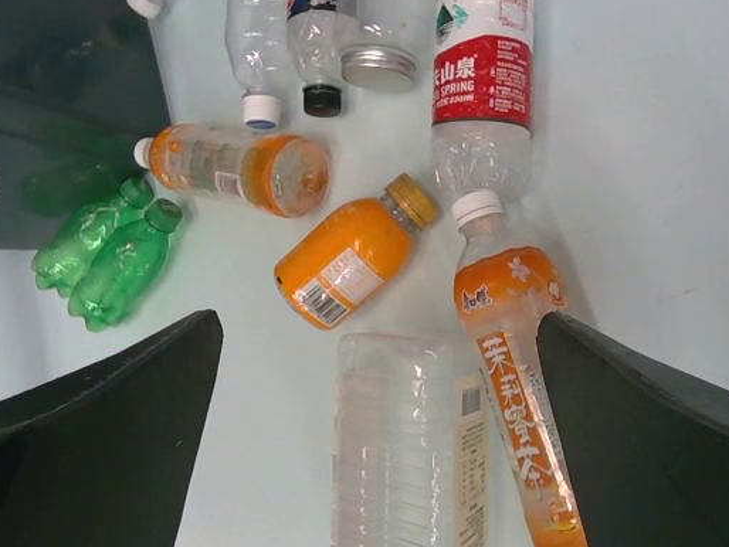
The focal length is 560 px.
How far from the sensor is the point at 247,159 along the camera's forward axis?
0.423 meters

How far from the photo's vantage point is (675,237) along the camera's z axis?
306 mm

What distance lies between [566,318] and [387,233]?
0.238m

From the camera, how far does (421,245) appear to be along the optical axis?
399 mm

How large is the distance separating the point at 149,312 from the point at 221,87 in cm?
24.2

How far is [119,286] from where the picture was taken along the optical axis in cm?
54.9

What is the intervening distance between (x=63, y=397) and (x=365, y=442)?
0.841 feet

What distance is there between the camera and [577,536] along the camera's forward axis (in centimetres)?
26.8

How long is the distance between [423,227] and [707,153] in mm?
173

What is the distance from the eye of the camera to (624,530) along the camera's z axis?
9.6 centimetres

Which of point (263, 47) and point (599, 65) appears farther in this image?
point (263, 47)

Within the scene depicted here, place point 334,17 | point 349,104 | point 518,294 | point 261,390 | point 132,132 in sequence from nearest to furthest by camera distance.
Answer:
point 518,294 < point 334,17 < point 349,104 < point 261,390 < point 132,132

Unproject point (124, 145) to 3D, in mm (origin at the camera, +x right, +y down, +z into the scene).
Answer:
(-238, -127, 551)

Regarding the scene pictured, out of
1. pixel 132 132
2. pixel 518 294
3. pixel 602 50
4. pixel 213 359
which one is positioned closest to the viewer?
pixel 213 359

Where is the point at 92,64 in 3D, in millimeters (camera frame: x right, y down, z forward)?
(-258, -199, 525)

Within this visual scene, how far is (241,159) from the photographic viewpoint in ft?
1.399

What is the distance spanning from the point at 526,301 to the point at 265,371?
0.264 m

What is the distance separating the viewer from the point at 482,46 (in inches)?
12.49

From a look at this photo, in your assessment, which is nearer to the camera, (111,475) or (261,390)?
(111,475)

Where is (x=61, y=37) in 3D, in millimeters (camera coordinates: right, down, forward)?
(-277, -216, 504)

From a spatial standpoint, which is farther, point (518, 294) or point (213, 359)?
point (518, 294)

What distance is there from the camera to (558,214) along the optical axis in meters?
0.345

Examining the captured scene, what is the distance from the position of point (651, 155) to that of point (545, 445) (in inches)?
6.99
